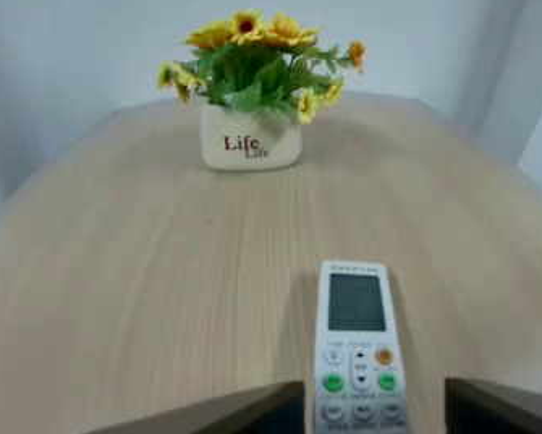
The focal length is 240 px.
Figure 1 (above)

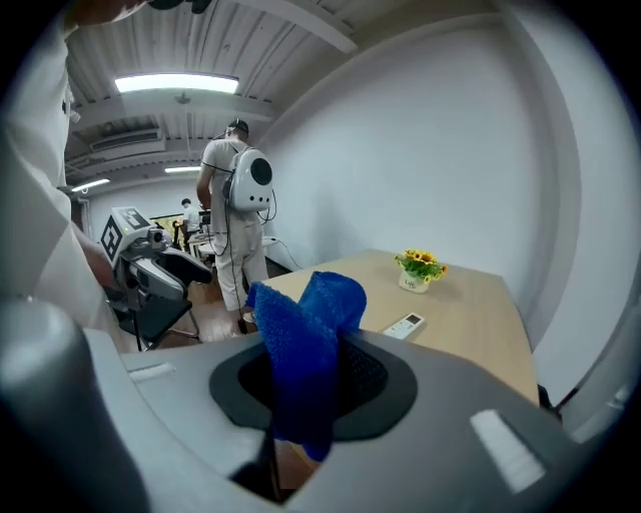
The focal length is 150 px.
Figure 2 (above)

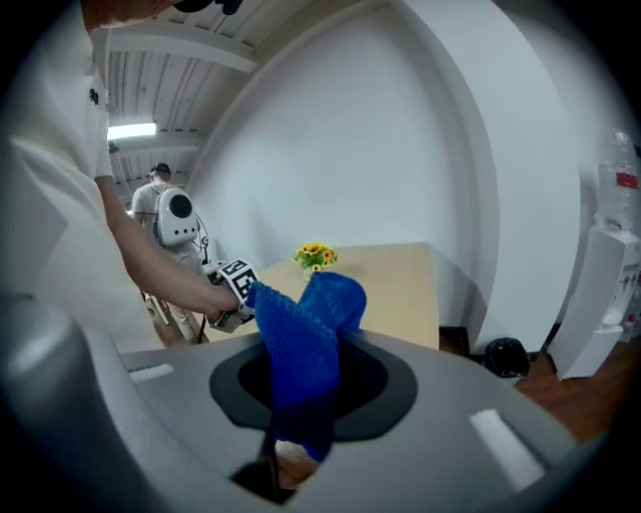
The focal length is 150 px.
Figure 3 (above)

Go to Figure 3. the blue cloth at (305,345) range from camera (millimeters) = 73
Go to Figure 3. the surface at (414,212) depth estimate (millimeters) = 749
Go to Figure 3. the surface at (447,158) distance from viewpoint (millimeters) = 545
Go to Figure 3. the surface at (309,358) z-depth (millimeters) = 72
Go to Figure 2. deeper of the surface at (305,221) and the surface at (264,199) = surface at (305,221)
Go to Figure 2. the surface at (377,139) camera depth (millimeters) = 992
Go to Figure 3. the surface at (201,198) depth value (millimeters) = 2154
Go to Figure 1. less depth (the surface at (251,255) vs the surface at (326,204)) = surface at (251,255)
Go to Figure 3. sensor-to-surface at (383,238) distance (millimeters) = 904
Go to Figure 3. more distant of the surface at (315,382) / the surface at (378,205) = surface at (378,205)
